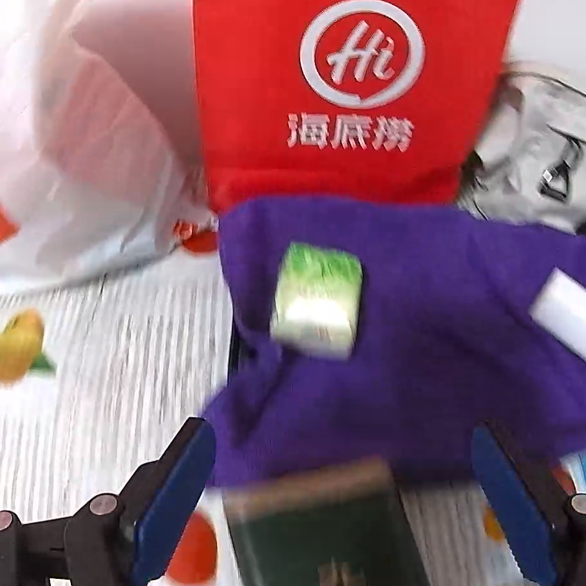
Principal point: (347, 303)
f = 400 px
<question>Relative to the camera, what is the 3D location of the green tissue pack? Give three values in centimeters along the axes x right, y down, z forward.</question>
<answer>(-1.6, -2.5, 27.0)</answer>
